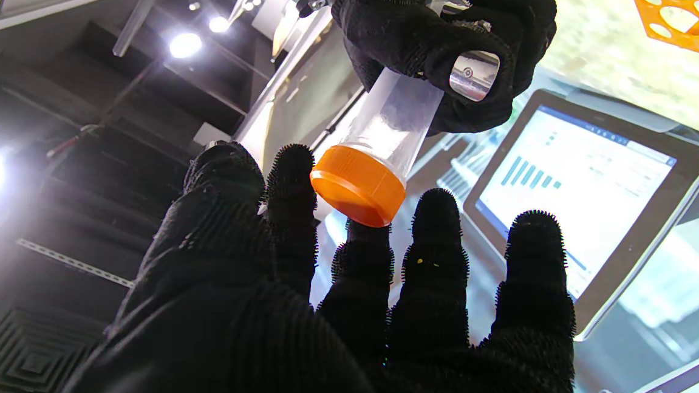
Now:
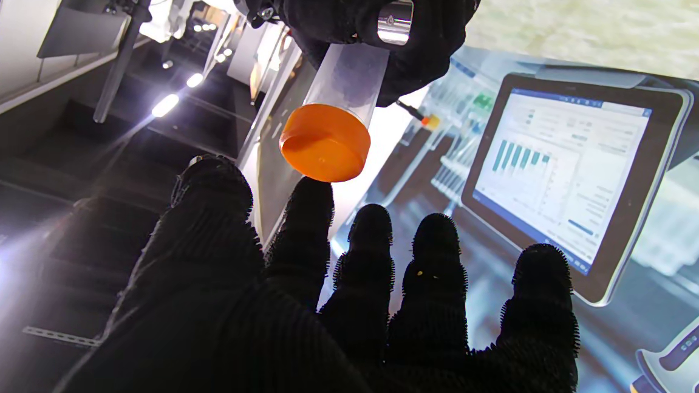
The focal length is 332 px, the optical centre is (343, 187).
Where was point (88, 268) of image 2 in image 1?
[87, 194]
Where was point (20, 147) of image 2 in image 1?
[35, 61]
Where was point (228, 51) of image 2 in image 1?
[257, 0]
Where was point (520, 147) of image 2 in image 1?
[534, 168]
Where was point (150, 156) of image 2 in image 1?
[162, 94]
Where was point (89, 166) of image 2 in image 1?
[101, 93]
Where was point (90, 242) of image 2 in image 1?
[92, 169]
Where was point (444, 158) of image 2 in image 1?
[455, 160]
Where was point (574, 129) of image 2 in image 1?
[593, 161]
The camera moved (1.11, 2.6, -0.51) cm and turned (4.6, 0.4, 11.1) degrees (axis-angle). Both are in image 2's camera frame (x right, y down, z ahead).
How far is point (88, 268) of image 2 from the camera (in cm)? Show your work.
In image 1: (87, 194)
Lens distortion: small
With the camera's turn undone = (87, 194) rotated by (-4.6, -0.4, -11.1) degrees = (89, 271)
Parallax in y = 271 - 268 = 3 px, too small to triangulate
Depth by eye: about 289.4 cm
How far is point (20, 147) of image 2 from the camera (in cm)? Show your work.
In image 1: (35, 61)
Lens distortion: small
With the camera's turn undone = (35, 61) rotated by (-4.6, -0.4, -11.1) degrees = (21, 150)
Parallax in y = 150 - 147 = 3 px, too small to triangulate
Depth by eye: about 364.0 cm
